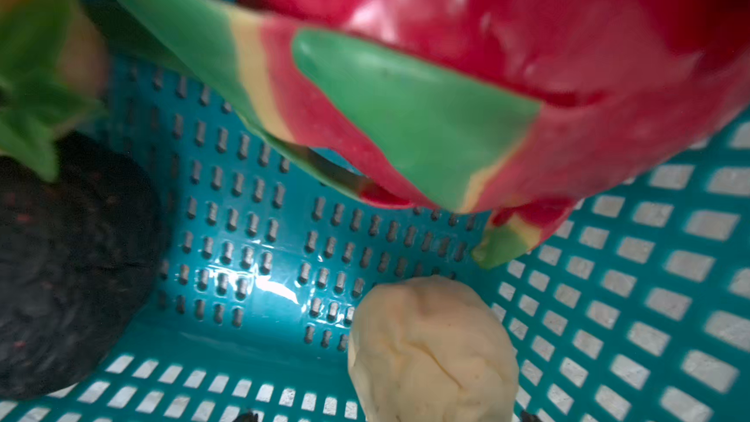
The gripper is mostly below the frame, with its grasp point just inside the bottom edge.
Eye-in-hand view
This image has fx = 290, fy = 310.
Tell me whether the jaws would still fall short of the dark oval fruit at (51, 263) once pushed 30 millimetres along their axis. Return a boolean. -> false
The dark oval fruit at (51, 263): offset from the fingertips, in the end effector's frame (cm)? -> left by 10.2 centimetres, up by 4.7 centimetres, forward by 1.4 centimetres
